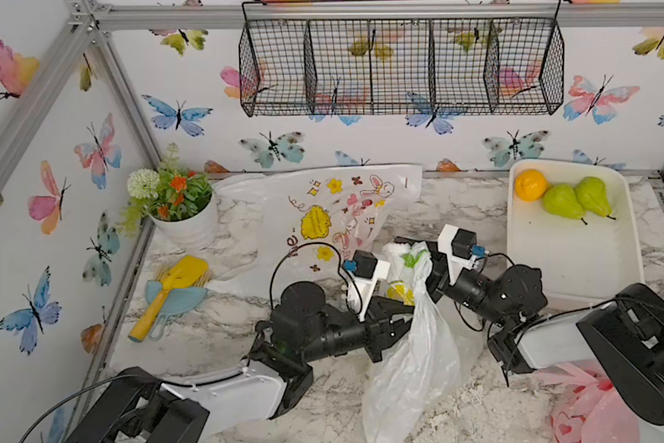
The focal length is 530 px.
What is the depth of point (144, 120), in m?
1.138
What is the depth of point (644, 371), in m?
0.527
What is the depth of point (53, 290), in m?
0.892
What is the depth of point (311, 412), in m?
0.892
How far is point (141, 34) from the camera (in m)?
0.995
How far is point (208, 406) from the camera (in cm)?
50.5
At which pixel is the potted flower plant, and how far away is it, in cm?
(180, 205), 101.1 cm
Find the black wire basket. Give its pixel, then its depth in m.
(311, 57), 0.993 m
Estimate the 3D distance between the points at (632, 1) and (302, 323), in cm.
80.6
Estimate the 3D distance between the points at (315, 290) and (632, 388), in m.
0.382
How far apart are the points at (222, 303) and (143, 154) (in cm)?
40.6
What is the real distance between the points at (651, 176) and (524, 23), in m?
0.546
